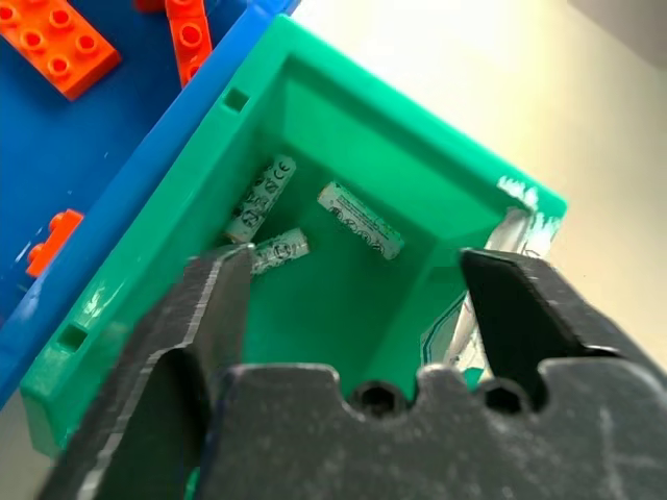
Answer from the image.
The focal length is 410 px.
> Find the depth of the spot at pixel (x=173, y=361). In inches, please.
About 2.4 inches.
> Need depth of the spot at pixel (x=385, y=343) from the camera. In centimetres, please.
Estimated at 21.5 centimetres.
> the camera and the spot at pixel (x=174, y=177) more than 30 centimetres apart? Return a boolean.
false
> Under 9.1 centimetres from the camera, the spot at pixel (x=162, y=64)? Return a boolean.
false
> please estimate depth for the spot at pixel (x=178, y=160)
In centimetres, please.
12.3 centimetres, roughly.
